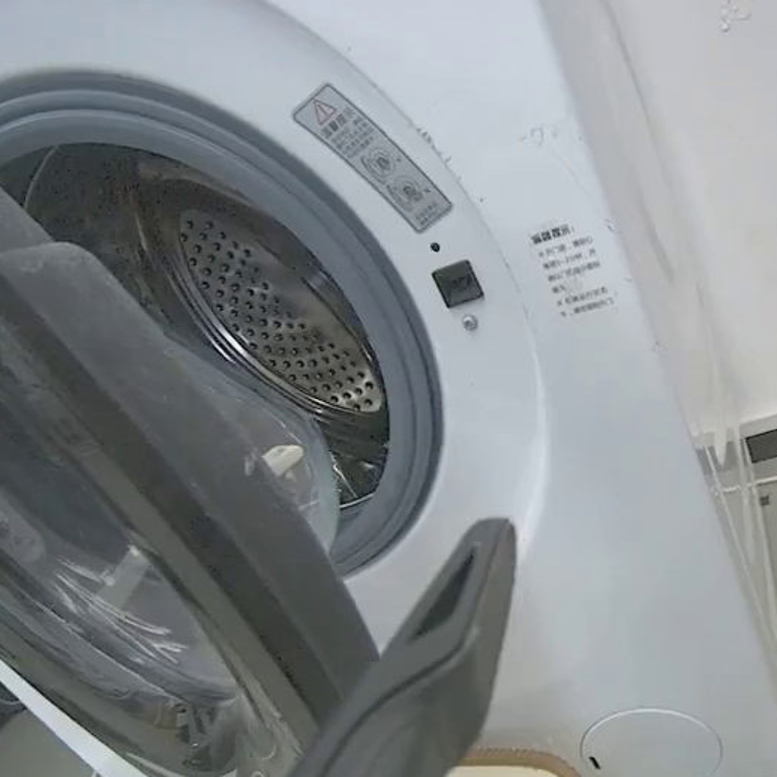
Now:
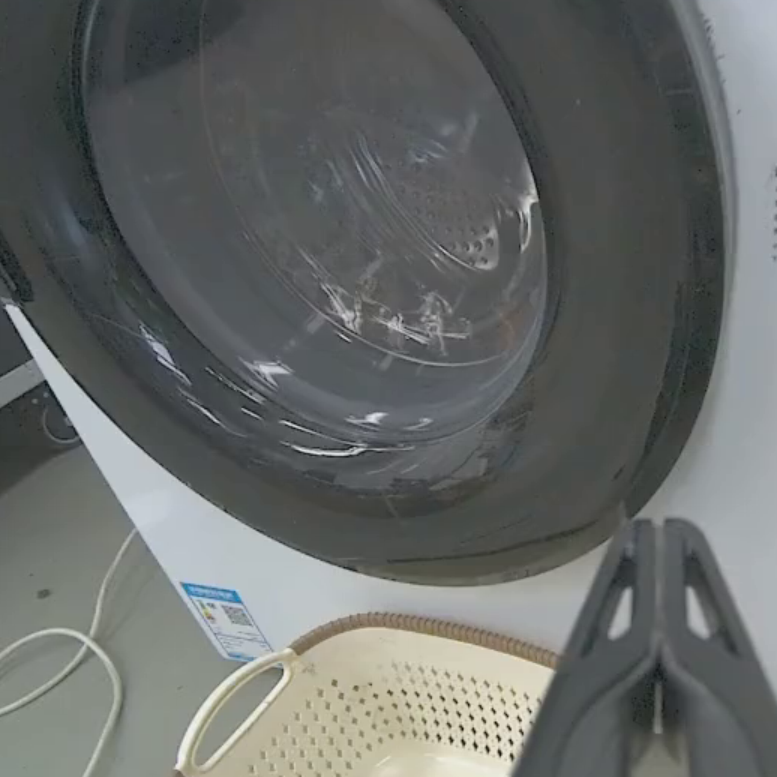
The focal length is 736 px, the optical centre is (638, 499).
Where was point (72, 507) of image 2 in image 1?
[31, 766]
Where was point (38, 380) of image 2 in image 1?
out of view
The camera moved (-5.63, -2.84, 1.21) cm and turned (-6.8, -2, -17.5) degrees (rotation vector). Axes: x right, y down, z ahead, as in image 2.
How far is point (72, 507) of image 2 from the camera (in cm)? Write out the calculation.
Same point in image 1: (31, 766)
Lens distortion: too large to triangulate
Estimated depth ≈ 111.0 cm
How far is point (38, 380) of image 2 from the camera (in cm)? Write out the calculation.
Same point in image 1: out of view, so can't triangulate
Estimated depth ≈ 114.5 cm
